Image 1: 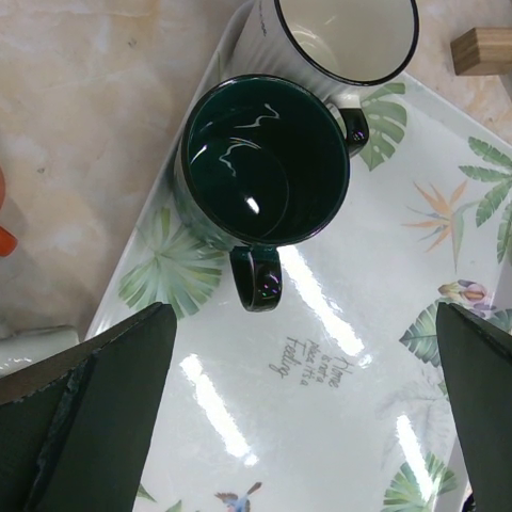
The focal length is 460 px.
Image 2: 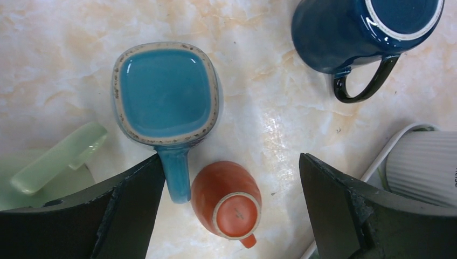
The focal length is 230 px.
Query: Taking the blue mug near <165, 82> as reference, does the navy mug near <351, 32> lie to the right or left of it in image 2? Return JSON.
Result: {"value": "right"}
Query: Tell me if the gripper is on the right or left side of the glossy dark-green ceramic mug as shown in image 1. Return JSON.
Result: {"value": "right"}
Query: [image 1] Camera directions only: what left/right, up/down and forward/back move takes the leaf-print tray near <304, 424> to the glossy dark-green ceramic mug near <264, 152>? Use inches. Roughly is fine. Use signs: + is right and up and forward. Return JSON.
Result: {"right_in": -1, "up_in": 7, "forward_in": -1}
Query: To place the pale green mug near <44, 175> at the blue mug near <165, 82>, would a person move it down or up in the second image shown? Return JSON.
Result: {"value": "up"}
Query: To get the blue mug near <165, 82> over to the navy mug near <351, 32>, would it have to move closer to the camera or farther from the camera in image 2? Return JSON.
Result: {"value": "farther"}
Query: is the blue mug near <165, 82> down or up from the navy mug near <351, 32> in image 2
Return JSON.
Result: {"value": "down"}
